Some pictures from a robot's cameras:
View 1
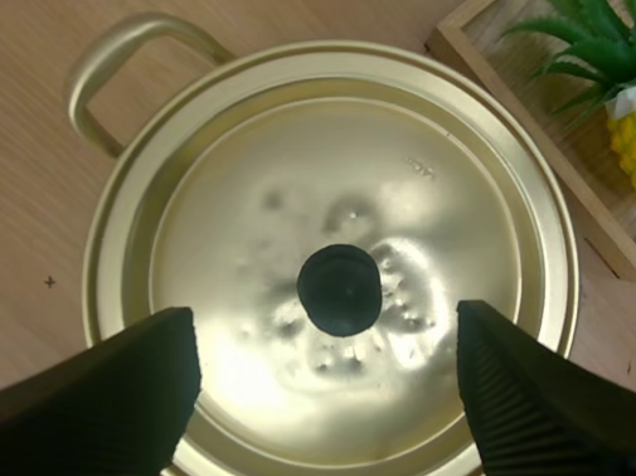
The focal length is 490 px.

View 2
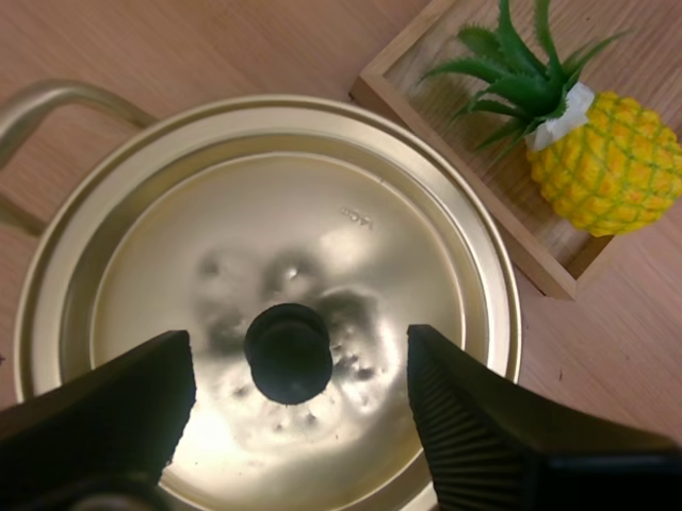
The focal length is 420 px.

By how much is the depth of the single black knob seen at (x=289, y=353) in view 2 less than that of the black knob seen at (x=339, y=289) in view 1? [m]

0.03

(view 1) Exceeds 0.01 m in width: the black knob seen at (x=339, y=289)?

Yes.

